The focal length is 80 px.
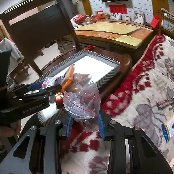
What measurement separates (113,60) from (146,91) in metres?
0.170

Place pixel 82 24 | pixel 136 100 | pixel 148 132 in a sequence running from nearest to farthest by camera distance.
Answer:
1. pixel 148 132
2. pixel 136 100
3. pixel 82 24

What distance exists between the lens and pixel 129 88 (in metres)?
0.258

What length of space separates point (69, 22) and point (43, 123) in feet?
1.785

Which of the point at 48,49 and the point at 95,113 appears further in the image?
the point at 48,49

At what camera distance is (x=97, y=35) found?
58.4 centimetres

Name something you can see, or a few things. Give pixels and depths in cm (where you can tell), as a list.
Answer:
- white-blue pack (173, 124)
- chocolate bar (166, 103)
- tray (107, 77): 26.0 cm

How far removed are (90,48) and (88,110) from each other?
43.5 centimetres

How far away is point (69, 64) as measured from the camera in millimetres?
392

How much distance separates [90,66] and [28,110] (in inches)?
12.02

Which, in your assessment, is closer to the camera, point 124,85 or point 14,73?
point 124,85

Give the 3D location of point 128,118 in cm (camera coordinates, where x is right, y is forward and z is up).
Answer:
(11.0, 19.0, -8.3)

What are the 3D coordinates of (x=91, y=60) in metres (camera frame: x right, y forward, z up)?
(0.022, 0.379, 0.127)

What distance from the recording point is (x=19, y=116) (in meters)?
0.078

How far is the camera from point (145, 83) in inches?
9.69

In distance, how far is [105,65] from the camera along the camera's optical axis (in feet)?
1.087

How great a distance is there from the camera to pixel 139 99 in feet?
0.722

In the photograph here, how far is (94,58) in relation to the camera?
1.251 ft
